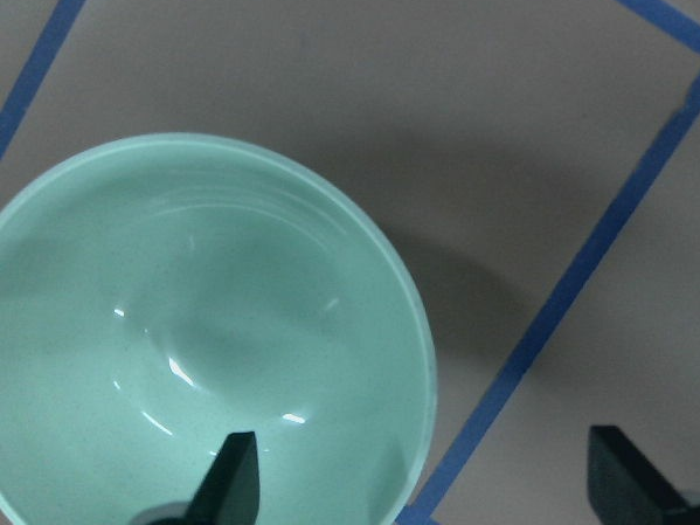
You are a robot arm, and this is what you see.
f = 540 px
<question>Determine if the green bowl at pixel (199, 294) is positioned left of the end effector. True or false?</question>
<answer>True</answer>
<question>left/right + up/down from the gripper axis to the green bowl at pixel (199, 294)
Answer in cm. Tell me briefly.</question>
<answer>Move 8.3 cm left and 3.2 cm up.</answer>
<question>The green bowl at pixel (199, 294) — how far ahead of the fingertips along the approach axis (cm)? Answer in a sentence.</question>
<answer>For the fingertips to be even with the green bowl at pixel (199, 294), the arm must advance 5.8 cm.</answer>
